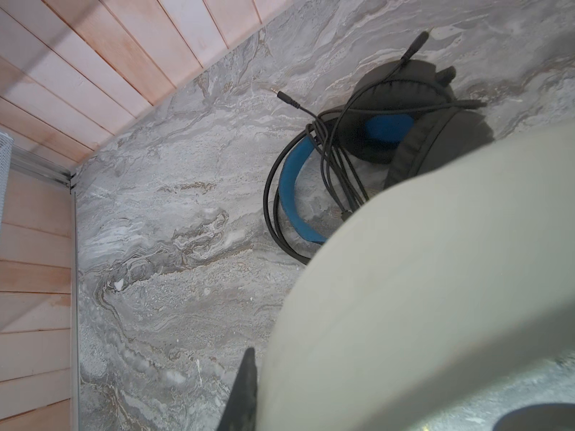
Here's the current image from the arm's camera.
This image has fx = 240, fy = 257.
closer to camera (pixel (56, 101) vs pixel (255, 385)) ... Pixel (255, 385).
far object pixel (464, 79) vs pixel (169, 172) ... Pixel (169, 172).
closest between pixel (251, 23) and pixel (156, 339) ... Pixel (156, 339).
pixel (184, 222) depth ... 15 inches.
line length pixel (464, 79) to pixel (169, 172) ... 17 inches.
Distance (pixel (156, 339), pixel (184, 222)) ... 7 inches.
